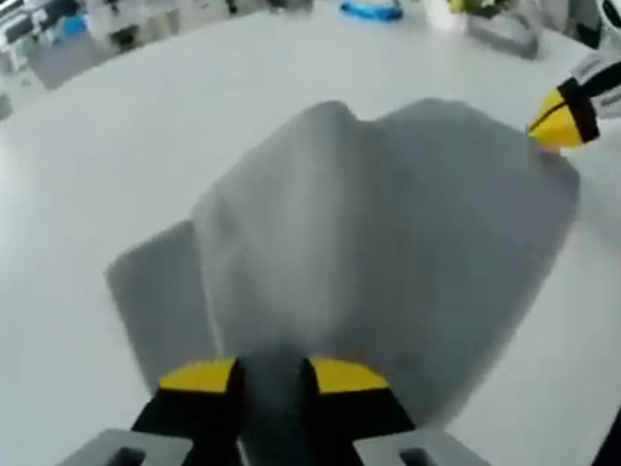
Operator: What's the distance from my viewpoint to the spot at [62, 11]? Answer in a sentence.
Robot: I'd say 278.5 cm.
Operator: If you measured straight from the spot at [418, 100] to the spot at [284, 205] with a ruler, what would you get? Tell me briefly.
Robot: ~25.5 cm
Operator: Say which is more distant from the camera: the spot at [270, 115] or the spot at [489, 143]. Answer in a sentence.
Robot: The spot at [270, 115] is deeper.
